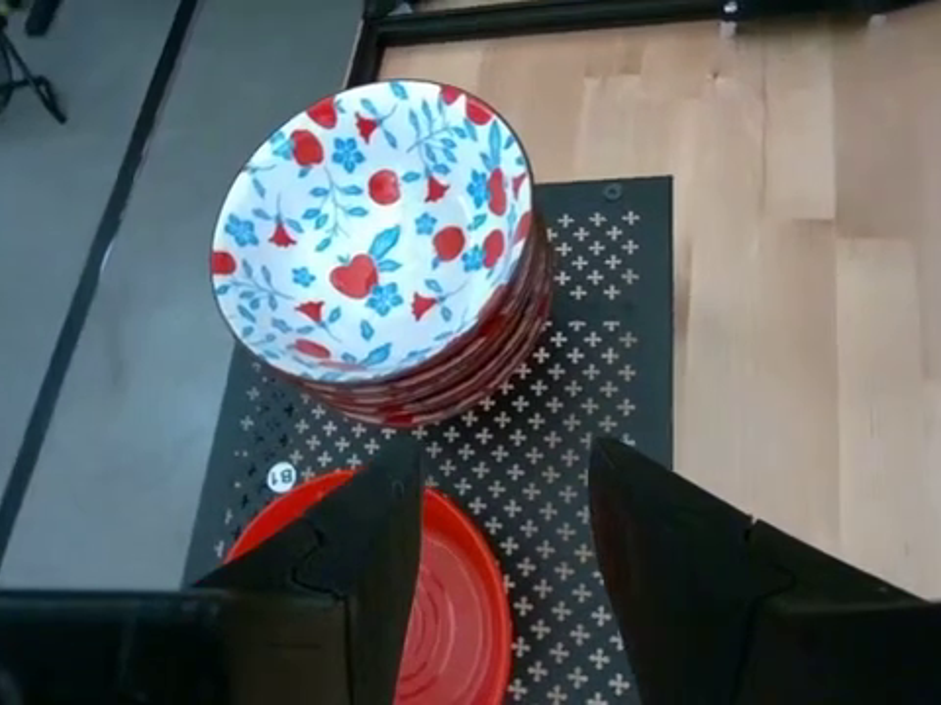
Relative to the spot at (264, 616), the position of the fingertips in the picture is higher.
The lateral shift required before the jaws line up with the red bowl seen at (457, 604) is 0.9cm left.
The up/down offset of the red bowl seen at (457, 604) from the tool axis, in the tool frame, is 11.9cm down.
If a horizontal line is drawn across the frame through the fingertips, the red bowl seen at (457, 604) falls below it.
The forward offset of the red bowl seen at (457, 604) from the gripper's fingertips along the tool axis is 10.3cm.
